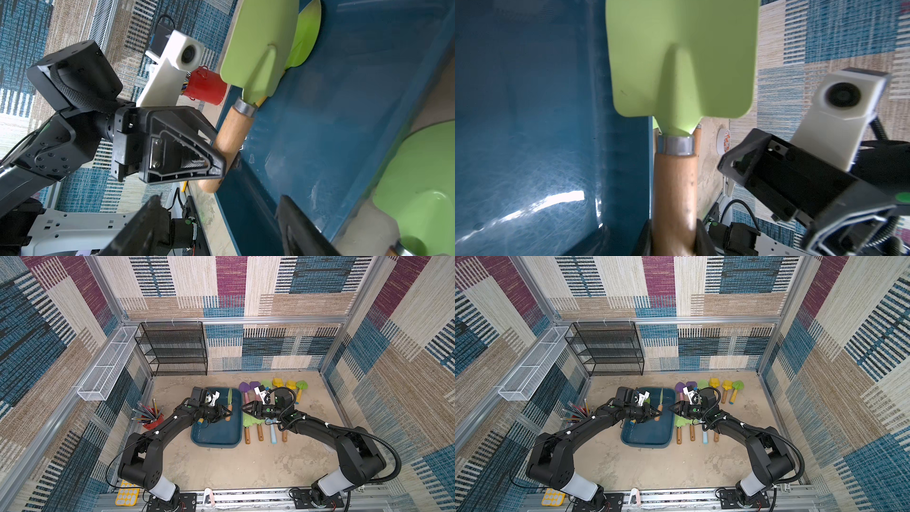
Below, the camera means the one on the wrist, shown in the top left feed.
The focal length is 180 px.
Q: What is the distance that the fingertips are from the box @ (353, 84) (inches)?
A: 8.6 in
